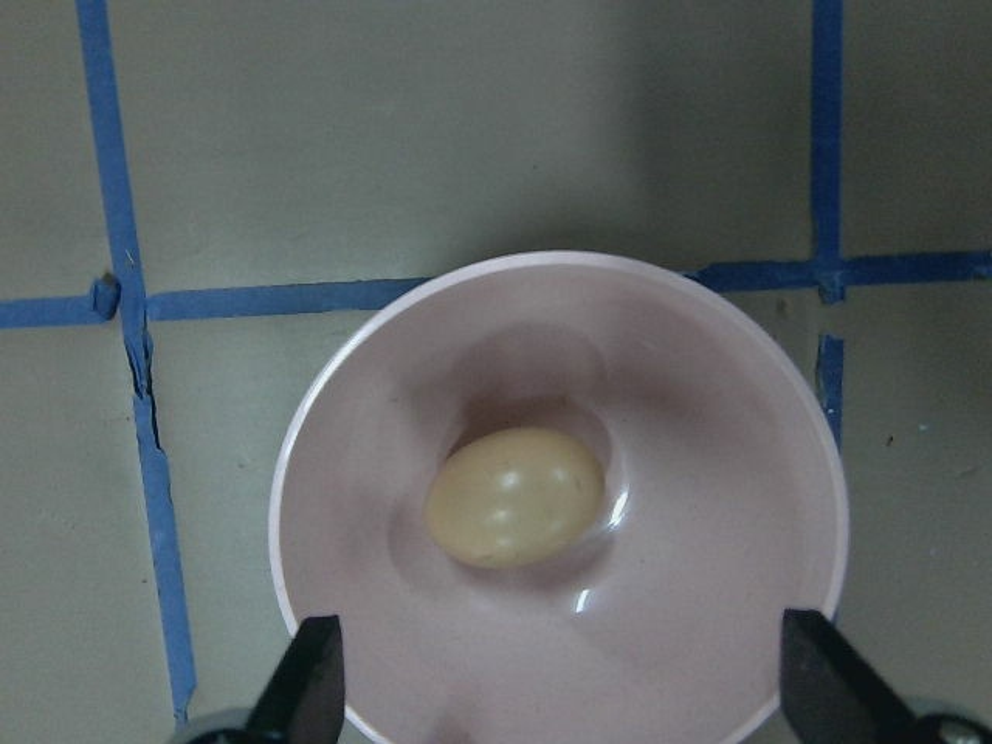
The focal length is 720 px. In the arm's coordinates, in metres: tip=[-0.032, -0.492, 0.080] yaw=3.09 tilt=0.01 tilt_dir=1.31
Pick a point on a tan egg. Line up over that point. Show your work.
Tan egg: at (515, 496)
Going straight down, the gripper lands at: (542, 537)
Error right in the picture ≈ -0.009 m
Error up in the picture ≈ 0.014 m
Picture right, in the arm's axes = (cos(yaw), sin(yaw)) = (cos(3.09), sin(3.09)) = (-0.999, 0.052)
Picture up, in the arm's axes = (-sin(yaw), cos(yaw)) = (-0.052, -0.999)
Move = error right × picture right + error up × picture up = -0.009 × (-0.999, 0.052) + 0.014 × (-0.052, -0.999) = (0.008, -0.014) m
Goal = tip + move = (-0.032, -0.492) + (0.008, -0.014) = (-0.024, -0.506) m
Distance to move = √(0.008² + (-0.014)²) = 0.016 m
Lined up to begin with (within 0.02 m)? 0.016 < 0.02, so yes
